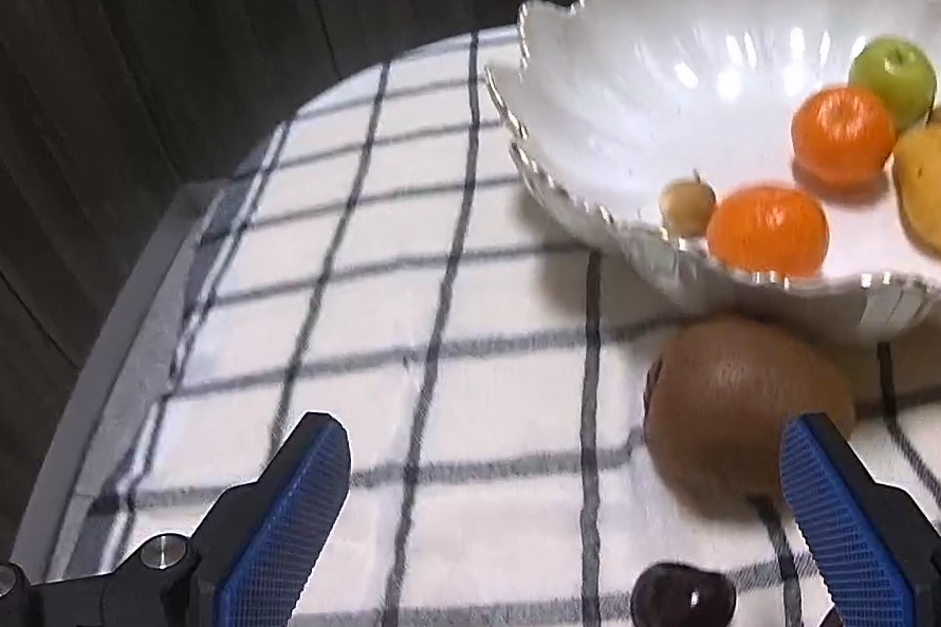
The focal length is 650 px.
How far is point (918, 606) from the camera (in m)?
0.062
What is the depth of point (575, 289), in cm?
26.4
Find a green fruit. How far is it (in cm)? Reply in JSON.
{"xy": [891, 66], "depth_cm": 28.1}
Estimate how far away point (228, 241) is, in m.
0.308
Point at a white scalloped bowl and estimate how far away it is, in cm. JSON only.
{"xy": [675, 71], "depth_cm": 35.1}
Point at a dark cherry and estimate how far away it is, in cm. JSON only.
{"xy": [680, 605], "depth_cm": 14.8}
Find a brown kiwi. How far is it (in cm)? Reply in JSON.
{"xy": [727, 381], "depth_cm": 17.1}
